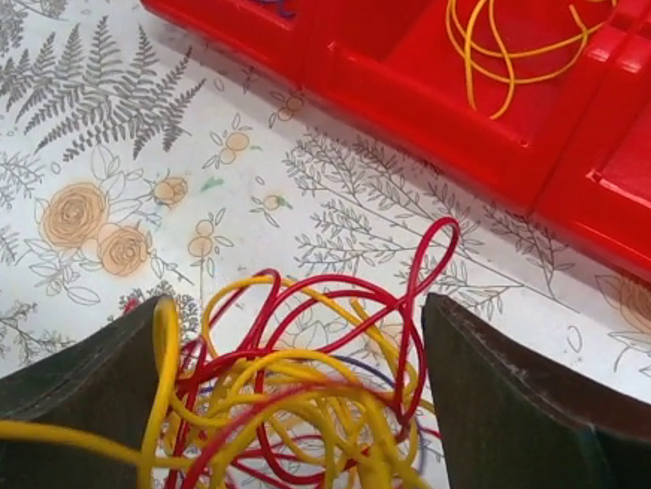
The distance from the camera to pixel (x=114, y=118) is 33.4 cm.
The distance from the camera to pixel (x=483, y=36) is 30.1 cm.
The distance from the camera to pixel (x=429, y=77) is 29.9 cm.
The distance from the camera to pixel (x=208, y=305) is 27.9 cm.
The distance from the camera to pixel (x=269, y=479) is 23.9 cm.
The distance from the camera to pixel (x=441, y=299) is 13.7 cm.
